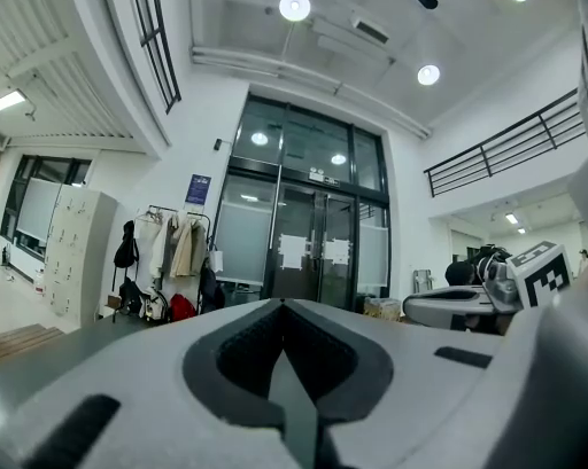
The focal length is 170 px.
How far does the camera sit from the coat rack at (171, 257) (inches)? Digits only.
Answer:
73.5
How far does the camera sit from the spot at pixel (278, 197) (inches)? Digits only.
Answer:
121.0
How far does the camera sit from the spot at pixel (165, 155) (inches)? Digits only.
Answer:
86.1
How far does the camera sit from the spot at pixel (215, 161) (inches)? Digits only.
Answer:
96.7
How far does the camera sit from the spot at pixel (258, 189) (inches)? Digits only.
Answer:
119.2
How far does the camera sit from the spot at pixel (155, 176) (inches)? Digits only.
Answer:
83.1
